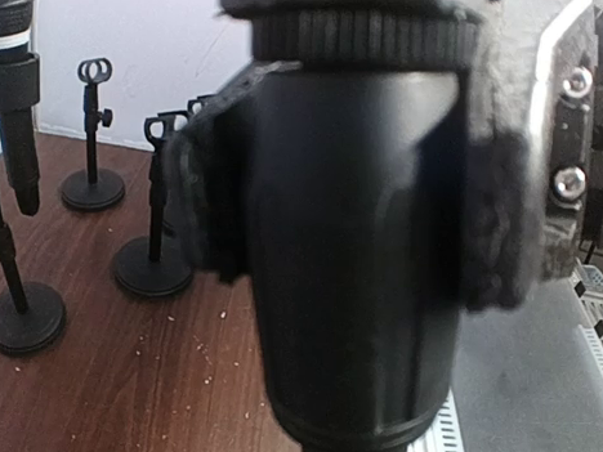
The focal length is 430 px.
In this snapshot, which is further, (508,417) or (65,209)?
(65,209)

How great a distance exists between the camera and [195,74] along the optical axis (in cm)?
80.1

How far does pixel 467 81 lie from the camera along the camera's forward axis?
4.4 centimetres

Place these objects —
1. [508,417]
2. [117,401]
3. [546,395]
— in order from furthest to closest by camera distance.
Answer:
[546,395]
[508,417]
[117,401]

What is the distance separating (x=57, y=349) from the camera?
45.0cm

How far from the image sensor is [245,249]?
0.187 feet

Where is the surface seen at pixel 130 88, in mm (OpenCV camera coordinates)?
(-351, -282, 816)

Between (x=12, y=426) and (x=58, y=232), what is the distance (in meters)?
0.316

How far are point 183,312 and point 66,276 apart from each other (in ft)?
0.584

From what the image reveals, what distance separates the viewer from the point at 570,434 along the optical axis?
0.491 metres

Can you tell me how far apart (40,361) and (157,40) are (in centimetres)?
60.3

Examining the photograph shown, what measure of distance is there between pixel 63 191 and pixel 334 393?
72.7cm

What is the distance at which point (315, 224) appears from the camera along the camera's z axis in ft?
0.155

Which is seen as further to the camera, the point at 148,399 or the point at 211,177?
the point at 148,399

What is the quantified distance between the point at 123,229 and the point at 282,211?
64.8cm

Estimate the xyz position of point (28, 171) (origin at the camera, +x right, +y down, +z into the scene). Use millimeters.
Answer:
(-246, -52, 340)

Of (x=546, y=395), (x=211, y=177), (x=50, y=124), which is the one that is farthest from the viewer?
(x=50, y=124)

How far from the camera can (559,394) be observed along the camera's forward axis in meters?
0.549

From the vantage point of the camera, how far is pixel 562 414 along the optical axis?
1.704 feet

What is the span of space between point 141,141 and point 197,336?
50.1 cm

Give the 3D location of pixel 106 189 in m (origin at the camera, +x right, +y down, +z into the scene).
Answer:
(-0.327, -0.064, 0.679)

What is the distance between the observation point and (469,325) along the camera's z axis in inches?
25.06
